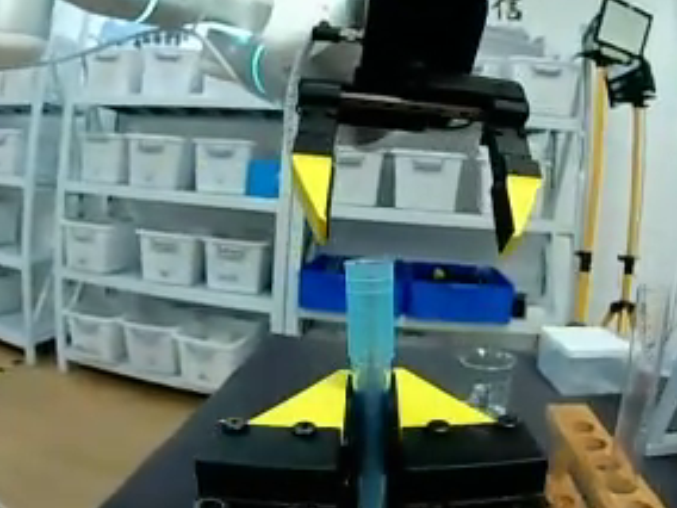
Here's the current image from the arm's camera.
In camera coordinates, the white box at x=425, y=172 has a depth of 198.2 cm.
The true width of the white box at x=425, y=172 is 24.6 cm.
